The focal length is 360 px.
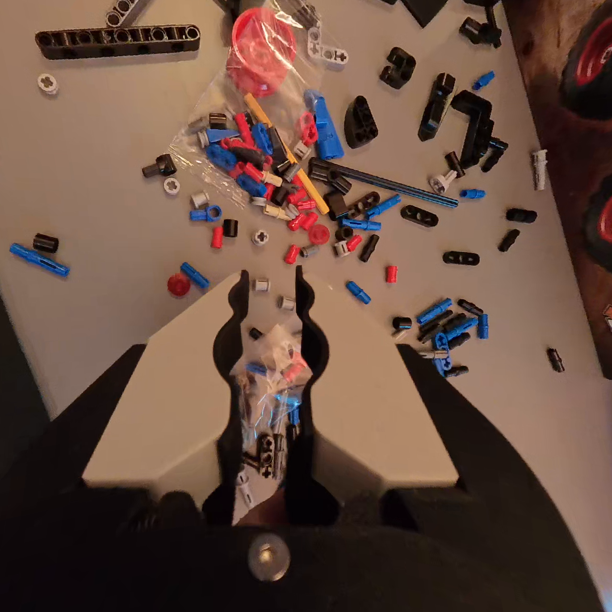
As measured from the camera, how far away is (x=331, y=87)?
0.20 meters

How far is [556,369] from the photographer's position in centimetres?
25.7

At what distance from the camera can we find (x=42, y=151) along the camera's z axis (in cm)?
15.2

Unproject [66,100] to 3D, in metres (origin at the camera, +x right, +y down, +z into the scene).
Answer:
(-0.111, -0.094, 0.155)

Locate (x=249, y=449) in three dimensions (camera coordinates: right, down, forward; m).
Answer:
(-0.032, 0.076, 0.188)

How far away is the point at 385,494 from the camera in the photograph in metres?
0.06

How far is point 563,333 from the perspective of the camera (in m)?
0.26

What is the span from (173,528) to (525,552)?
53mm

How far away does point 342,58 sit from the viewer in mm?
200

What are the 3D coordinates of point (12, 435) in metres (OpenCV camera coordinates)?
(-0.125, 0.055, 0.139)

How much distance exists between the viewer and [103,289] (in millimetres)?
163

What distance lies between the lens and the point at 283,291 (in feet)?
0.64

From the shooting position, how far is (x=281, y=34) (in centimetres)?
17.0

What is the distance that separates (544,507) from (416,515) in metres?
0.02
